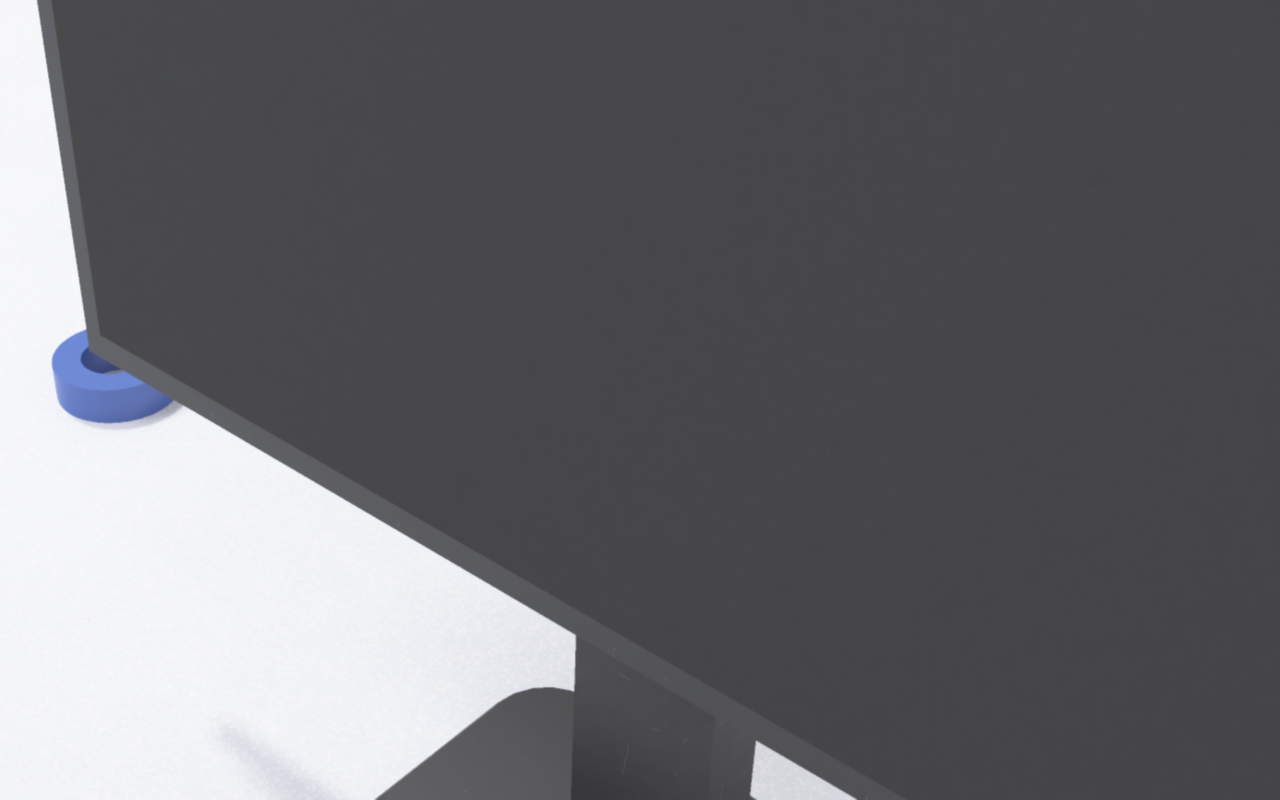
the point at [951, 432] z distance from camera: 445 mm
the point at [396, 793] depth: 695 mm
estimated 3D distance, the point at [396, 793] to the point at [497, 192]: 277 mm
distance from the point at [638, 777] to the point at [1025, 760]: 164 mm
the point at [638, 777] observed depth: 605 mm
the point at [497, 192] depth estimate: 511 mm
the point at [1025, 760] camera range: 477 mm
